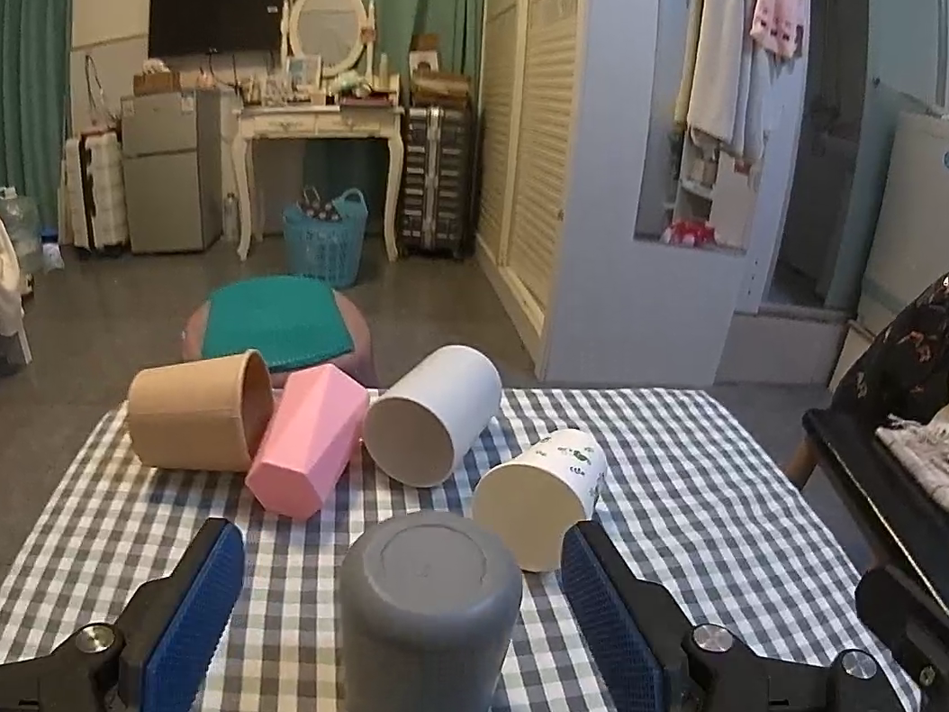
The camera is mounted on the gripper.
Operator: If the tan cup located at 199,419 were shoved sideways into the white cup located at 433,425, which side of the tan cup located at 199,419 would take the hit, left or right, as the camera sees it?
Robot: right
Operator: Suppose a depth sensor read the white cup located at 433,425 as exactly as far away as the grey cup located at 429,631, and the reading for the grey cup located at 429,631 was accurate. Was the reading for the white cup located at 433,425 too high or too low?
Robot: too low
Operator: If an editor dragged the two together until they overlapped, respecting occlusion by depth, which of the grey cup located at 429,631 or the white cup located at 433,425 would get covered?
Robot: the white cup
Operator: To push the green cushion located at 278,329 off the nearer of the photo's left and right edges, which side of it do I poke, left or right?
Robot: right
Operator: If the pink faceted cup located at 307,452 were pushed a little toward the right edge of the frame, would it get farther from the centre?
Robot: no
